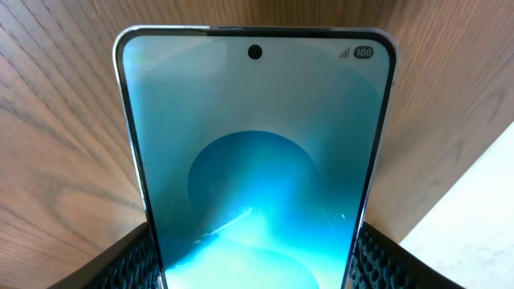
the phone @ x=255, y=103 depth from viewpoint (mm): 70
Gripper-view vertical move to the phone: up
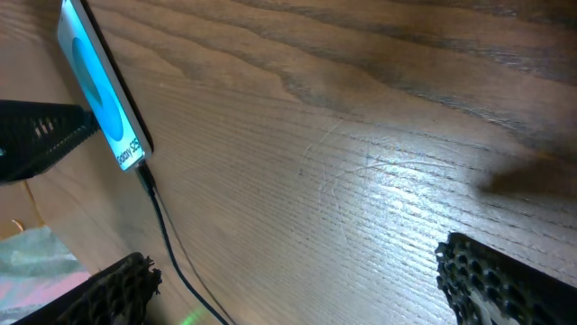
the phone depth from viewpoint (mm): 238
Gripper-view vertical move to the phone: up
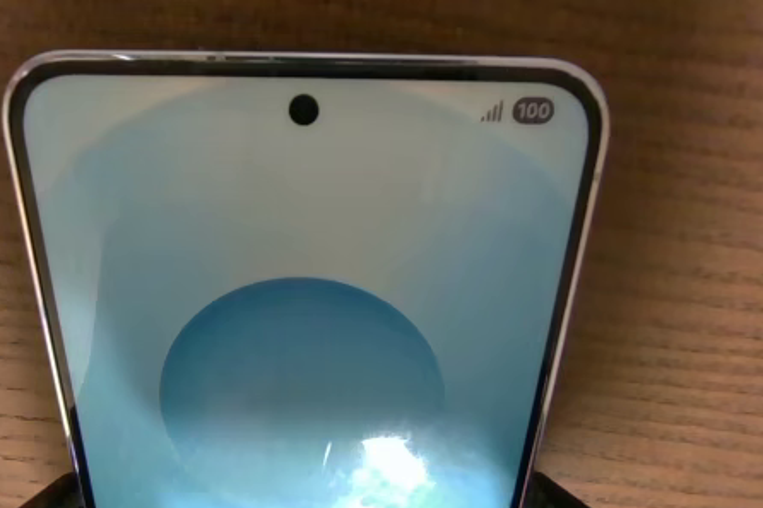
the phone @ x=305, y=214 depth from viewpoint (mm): 69
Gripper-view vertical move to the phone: up
